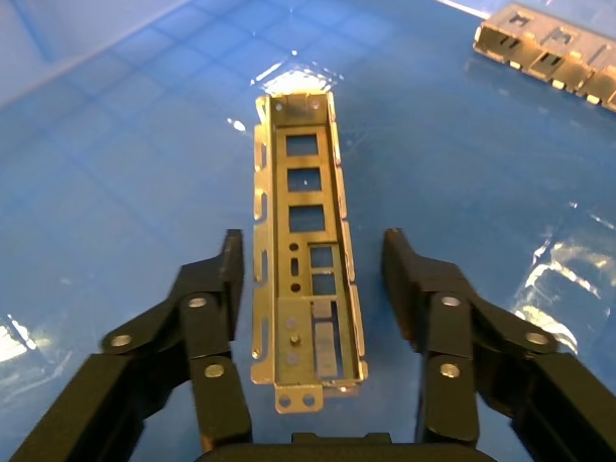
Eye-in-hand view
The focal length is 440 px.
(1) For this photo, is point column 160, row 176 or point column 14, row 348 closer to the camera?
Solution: point column 14, row 348
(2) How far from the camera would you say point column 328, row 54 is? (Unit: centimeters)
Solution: about 29.2 cm
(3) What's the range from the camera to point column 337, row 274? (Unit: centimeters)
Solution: about 18.9 cm
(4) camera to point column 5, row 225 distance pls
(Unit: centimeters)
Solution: about 22.1 cm
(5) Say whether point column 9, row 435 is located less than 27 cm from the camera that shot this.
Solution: yes
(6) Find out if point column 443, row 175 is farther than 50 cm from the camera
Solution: no
